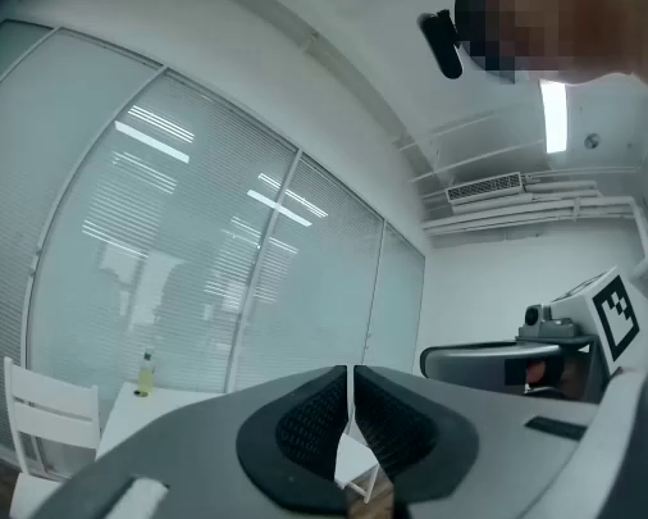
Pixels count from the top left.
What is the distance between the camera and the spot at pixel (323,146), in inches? Approximately 57.2in.
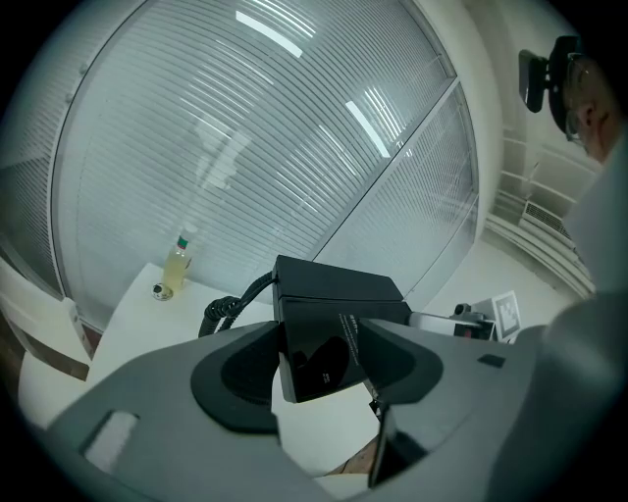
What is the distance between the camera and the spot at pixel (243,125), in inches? Approximately 11.6in.
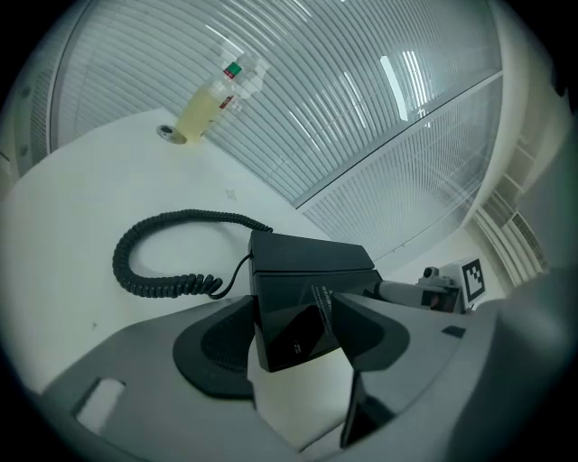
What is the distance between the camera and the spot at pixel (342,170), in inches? Approximately 17.1in.
